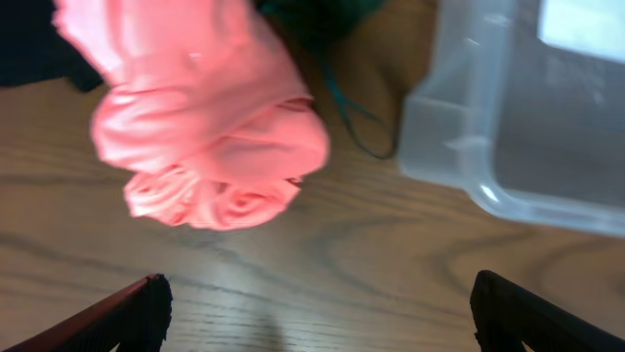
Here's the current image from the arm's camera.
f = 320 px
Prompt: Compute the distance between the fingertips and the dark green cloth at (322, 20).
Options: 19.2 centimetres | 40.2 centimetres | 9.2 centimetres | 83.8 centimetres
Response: 19.2 centimetres

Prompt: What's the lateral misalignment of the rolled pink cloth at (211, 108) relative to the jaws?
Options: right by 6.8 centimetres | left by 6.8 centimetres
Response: left by 6.8 centimetres

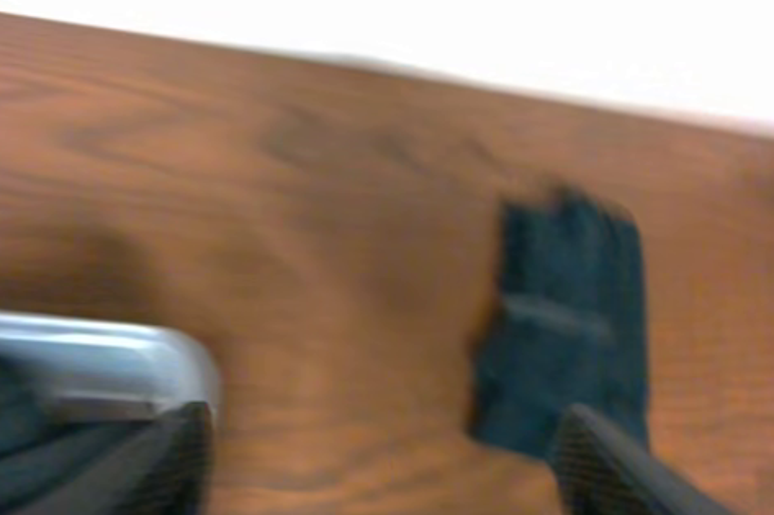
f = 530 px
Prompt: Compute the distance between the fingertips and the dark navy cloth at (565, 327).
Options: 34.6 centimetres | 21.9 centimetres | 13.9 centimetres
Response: 34.6 centimetres

